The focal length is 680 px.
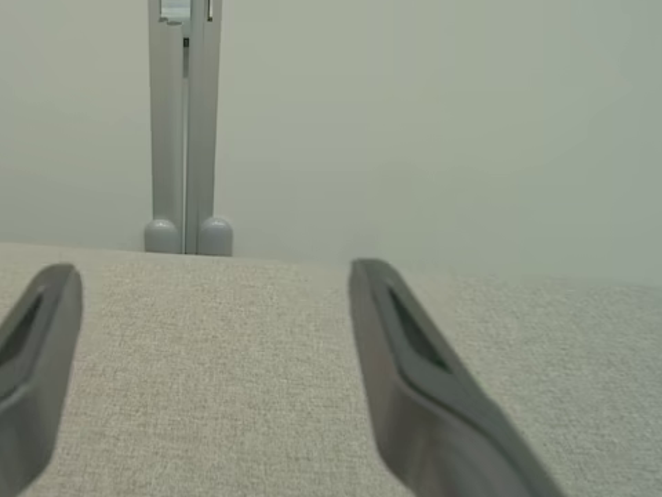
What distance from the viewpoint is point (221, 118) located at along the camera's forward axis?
27.01 inches

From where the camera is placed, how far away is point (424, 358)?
0.094 meters

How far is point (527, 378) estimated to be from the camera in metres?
0.361

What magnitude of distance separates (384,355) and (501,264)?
724mm

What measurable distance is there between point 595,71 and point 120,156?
47.9cm

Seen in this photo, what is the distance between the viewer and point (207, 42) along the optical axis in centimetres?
65.3

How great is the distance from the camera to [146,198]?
2.314 ft

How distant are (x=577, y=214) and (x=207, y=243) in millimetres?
394

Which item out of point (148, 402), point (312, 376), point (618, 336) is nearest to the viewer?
point (148, 402)

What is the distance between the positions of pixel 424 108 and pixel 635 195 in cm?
24.7

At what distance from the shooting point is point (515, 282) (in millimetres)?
458

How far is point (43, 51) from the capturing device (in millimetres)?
627

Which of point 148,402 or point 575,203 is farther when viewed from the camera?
point 575,203

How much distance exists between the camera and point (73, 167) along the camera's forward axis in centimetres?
68.0

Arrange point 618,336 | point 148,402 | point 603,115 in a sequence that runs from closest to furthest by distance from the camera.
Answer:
point 148,402 < point 618,336 < point 603,115

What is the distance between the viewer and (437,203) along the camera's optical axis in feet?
2.489

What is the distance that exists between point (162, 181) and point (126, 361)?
0.408 metres

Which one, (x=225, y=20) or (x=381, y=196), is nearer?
(x=225, y=20)

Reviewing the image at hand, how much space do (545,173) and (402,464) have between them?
0.708 metres

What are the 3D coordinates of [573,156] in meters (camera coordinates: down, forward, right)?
(-0.095, 0.757, 0.242)

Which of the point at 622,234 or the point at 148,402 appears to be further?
the point at 622,234

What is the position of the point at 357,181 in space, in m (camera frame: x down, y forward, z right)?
(-0.070, 0.735, 0.026)

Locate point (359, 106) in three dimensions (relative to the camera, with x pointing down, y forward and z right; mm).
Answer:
(-143, 704, 27)
